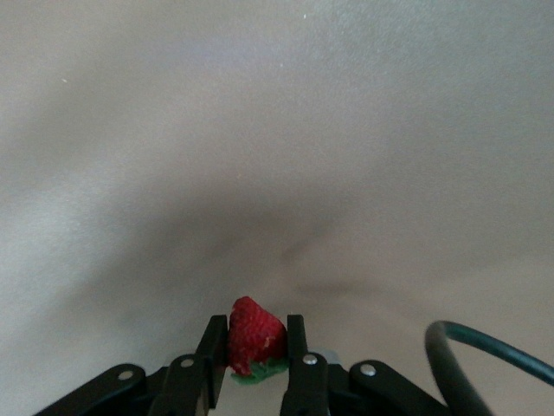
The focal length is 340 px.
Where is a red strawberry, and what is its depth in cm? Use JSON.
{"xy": [256, 344], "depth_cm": 14.0}
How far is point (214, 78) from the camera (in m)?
0.16
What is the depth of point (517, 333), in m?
0.19
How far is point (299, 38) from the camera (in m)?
0.15
